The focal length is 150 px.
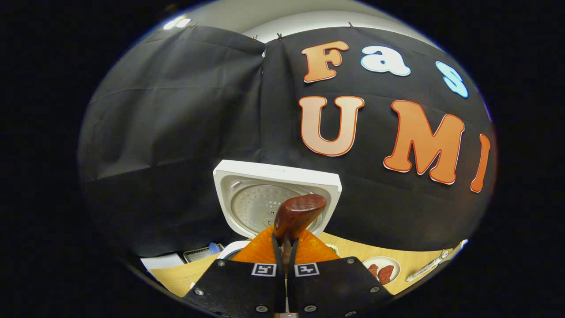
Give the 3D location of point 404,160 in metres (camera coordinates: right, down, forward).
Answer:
(0.470, -0.003, 0.404)

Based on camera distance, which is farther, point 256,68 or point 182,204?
point 256,68

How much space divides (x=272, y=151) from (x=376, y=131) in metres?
0.601

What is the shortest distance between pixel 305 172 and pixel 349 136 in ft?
1.418

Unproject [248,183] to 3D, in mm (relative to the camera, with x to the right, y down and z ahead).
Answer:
(-57, 39, 219)

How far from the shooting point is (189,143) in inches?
21.19

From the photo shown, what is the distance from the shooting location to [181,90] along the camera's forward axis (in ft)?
1.456

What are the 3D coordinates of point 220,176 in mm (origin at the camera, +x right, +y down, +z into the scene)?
(-104, 29, 217)

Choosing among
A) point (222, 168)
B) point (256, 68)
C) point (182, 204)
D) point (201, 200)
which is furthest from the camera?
point (256, 68)

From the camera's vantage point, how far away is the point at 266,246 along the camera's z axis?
9.3 centimetres

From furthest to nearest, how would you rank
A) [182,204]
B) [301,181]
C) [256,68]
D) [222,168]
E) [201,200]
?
[256,68]
[201,200]
[182,204]
[222,168]
[301,181]

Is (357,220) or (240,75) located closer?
(357,220)

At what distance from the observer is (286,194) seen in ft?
0.721

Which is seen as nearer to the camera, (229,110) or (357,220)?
(357,220)

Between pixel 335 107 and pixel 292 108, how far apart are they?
0.882 feet

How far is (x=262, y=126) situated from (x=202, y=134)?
15.23 inches

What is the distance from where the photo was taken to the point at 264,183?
214 millimetres

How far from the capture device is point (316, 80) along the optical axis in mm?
582

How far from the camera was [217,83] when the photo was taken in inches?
22.85

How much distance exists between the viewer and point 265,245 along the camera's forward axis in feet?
0.312

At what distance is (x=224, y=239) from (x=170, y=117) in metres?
0.984

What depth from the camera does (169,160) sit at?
471mm

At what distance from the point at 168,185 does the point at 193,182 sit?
0.450 ft
